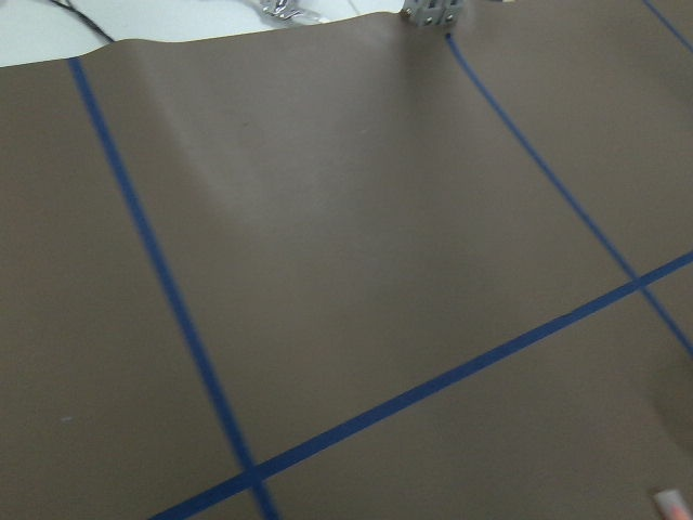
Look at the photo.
Question: Where along the depth axis is point (605, 391), counting from the camera?
Answer: 0.423 m

Question: Where along the depth axis is point (534, 150), counting from the camera?
Answer: 0.542 m

Question: Where along the depth axis is point (343, 233), counting from the camera?
Answer: 0.439 m

Question: Where along the depth axis is point (43, 432), counting from the camera?
Answer: 0.319 m

Question: Where along the depth axis is point (672, 479), counting from the camera?
Answer: 0.399 m

Question: Where along the depth axis is point (267, 327), counting from the camera?
Answer: 0.384 m

Question: Need depth of point (155, 235) from the camera.
Answer: 0.398 m

